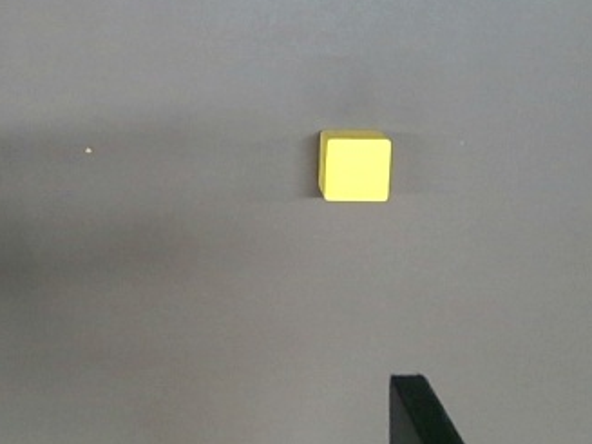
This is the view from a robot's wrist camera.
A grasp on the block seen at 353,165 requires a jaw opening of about 5.8 centimeters.
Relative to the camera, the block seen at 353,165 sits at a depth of 54.9 centimeters.
